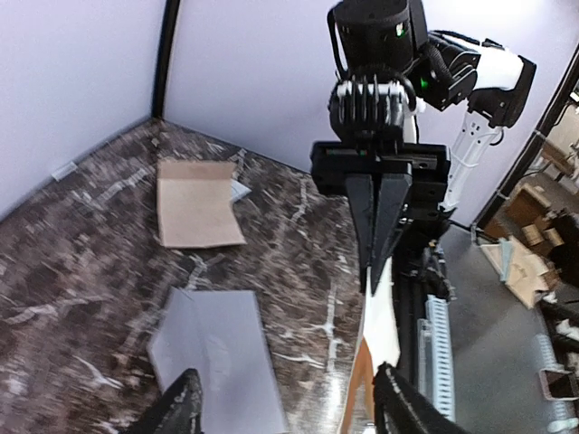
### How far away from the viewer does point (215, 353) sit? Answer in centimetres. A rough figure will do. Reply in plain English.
Close to 37 centimeters.

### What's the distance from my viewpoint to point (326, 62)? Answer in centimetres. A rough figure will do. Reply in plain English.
I'd estimate 67 centimeters.

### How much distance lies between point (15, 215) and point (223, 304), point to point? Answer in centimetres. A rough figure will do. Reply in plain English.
About 42 centimeters, straight-line.

